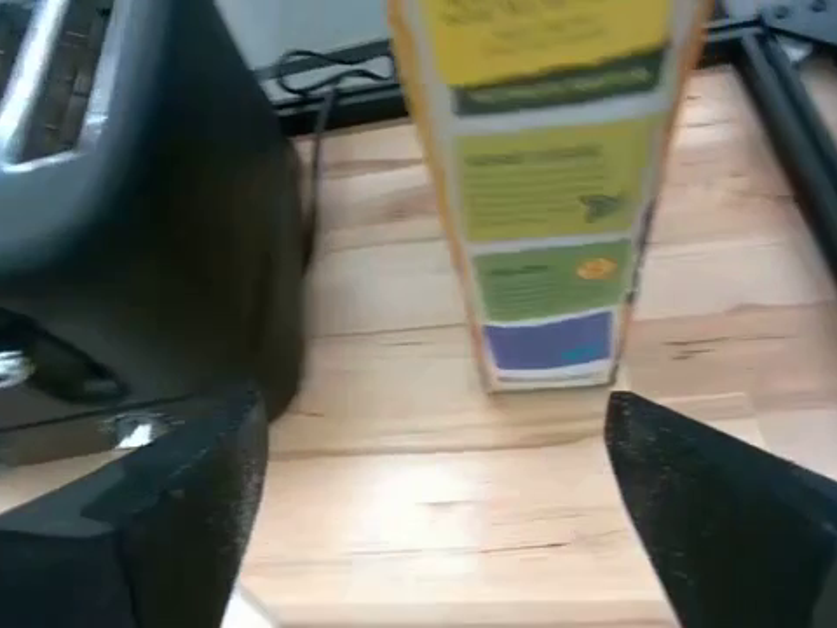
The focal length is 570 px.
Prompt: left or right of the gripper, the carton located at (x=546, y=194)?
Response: Right

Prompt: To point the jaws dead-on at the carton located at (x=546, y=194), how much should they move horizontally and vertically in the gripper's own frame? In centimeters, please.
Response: Right 4.0 centimeters; up 3.0 centimeters

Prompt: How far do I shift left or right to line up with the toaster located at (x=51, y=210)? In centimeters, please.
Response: Left 13.1 centimeters

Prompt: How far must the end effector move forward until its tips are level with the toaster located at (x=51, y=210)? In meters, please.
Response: 0.110 meters

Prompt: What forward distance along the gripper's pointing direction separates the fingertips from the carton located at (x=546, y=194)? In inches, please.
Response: 3.1 inches

